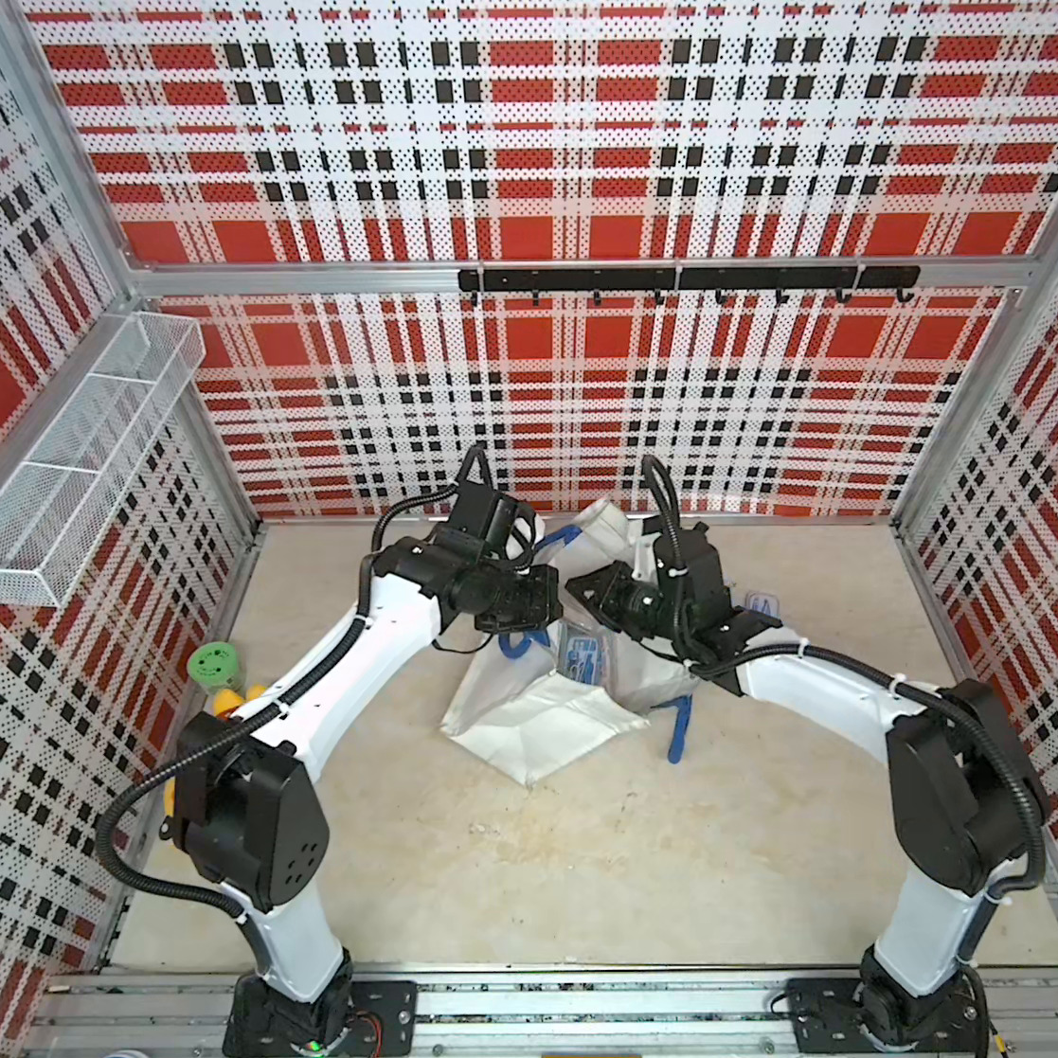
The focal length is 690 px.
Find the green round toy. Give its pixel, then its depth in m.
(214, 664), 0.995 m
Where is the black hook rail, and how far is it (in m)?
(596, 280), 0.895 m
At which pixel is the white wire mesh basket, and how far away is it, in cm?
(27, 546), 69.5 cm
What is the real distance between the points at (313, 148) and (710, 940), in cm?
102.7
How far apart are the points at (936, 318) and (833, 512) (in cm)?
37.6
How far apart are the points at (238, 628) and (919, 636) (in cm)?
106.4
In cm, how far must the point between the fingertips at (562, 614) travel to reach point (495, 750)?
20.5
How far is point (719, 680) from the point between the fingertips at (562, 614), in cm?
22.6
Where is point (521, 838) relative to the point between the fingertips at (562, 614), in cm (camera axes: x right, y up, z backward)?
-5.1, -28.7, -4.0
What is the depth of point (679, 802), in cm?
90.9
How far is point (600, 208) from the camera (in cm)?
86.4
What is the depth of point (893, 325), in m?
0.99
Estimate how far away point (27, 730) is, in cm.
75.4
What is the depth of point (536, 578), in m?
0.75
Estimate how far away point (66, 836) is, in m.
0.81
